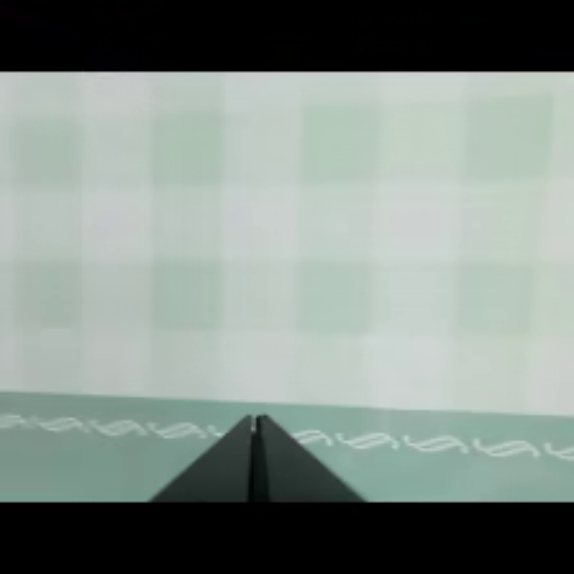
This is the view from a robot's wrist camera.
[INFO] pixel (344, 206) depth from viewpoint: 31.1 cm
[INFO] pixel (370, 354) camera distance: 32.3 cm
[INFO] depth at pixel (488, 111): 29.1 cm
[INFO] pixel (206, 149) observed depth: 31.7 cm
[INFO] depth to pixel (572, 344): 30.5 cm
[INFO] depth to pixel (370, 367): 32.5 cm
